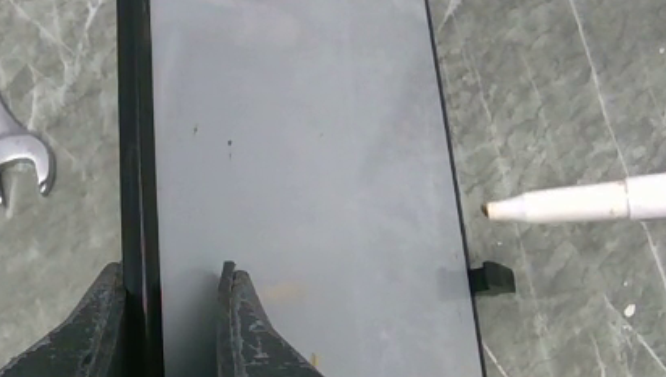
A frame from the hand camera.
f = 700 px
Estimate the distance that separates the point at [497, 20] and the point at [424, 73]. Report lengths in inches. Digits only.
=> 4.3
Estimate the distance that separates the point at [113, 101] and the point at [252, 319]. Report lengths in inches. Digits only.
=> 13.0
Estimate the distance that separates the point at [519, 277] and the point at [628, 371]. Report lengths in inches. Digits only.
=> 3.0
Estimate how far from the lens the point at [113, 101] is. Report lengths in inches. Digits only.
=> 16.1
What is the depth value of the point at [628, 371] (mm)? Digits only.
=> 421
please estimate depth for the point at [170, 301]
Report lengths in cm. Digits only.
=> 12.3
